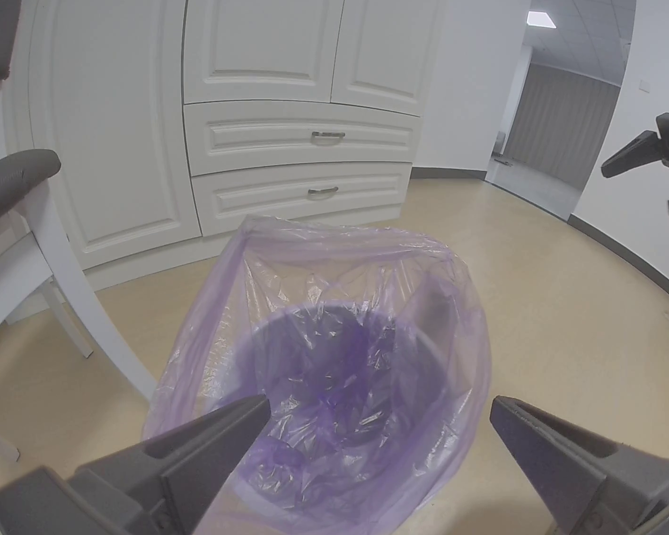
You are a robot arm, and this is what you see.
What depth does the camera see the spot at (206, 317) at?
a: 11.7 centimeters b: 18.7 centimeters

b

What depth does the camera see the spot at (281, 318) at?
a: 27.1 centimeters b: 14.8 centimeters

a

What depth does the camera see the spot at (326, 188) at?
a: 82.1 centimeters b: 156.9 centimeters

a

